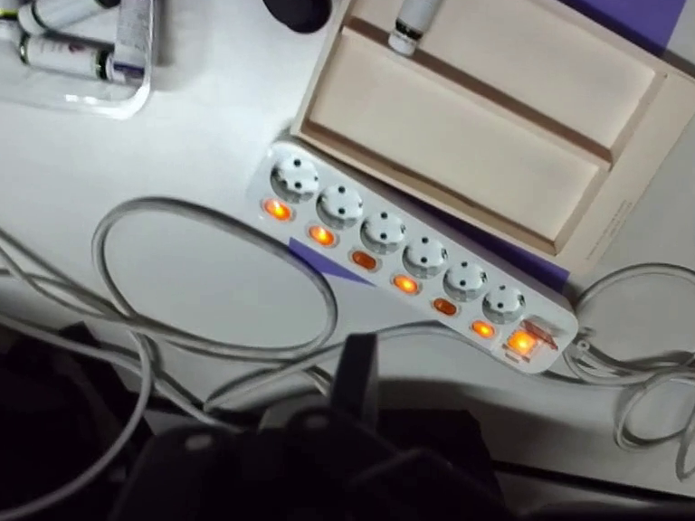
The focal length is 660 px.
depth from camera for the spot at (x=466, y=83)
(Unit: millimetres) 542
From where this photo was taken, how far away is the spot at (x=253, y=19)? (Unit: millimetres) 545
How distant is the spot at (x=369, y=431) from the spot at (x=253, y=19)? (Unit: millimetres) 489
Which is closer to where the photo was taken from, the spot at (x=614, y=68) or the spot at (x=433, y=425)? spot at (x=614, y=68)
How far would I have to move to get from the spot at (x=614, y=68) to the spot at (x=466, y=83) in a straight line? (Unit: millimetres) 121
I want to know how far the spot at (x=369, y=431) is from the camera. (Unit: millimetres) 114
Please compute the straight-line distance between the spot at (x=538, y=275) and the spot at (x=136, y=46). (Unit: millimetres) 383
